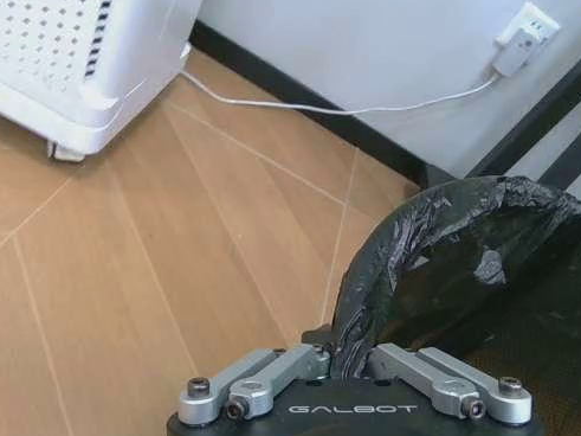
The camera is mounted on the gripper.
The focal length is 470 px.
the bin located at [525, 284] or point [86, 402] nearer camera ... the bin located at [525, 284]
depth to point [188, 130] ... 83.9 centimeters
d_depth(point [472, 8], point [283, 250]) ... 12.7 centimeters
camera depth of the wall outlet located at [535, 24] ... 86.3 centimeters
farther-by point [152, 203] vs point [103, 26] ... 17.4 centimeters
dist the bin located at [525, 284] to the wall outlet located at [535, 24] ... 78.2 centimeters
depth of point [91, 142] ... 60.3 centimeters
